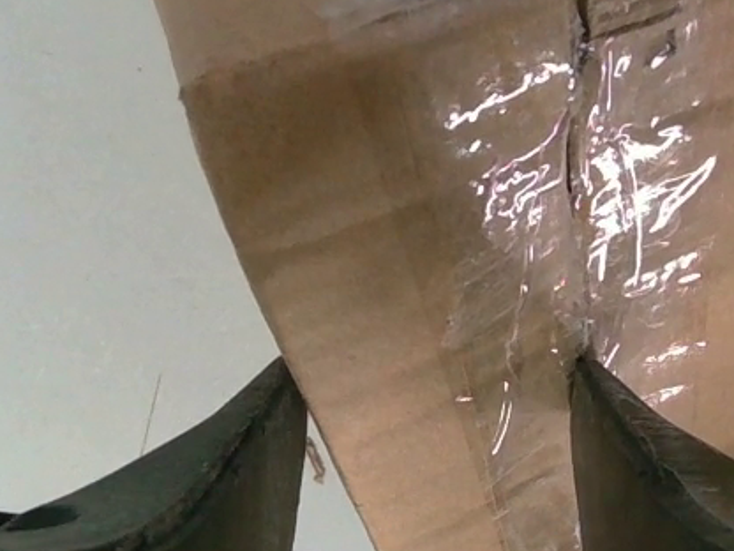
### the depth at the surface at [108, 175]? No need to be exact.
Looks like 22cm.

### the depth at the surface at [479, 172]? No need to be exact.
Looks like 10cm.

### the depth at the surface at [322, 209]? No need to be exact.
Looks like 10cm.

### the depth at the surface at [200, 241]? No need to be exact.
Looks like 24cm.

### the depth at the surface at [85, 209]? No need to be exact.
Looks like 22cm.

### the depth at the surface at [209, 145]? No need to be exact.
Looks like 9cm.

